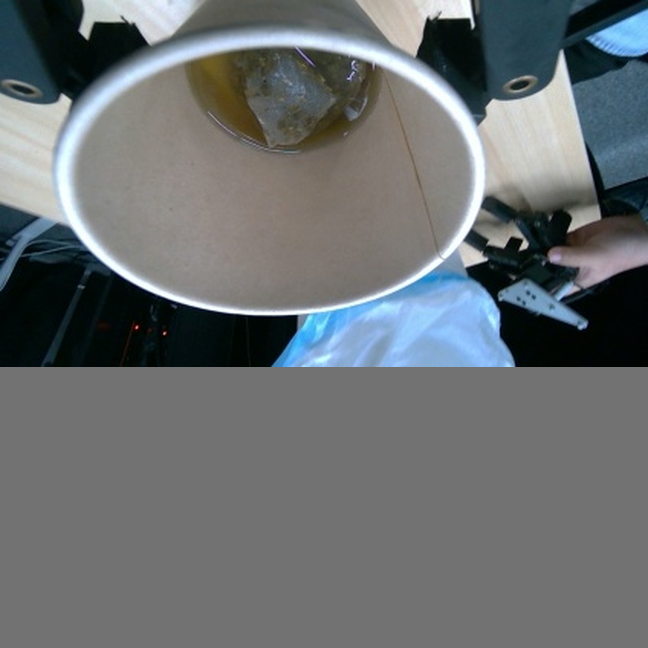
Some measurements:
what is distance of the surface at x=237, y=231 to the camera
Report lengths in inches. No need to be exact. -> Around 4 inches
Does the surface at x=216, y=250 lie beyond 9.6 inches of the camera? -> No
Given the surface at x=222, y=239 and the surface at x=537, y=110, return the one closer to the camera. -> The surface at x=222, y=239
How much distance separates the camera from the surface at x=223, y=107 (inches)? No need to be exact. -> Around 5 inches
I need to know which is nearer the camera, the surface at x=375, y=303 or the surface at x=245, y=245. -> The surface at x=245, y=245
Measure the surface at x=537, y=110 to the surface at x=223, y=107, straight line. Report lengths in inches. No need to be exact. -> Around 13 inches
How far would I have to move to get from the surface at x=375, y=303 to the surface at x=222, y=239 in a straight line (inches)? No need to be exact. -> Around 8 inches
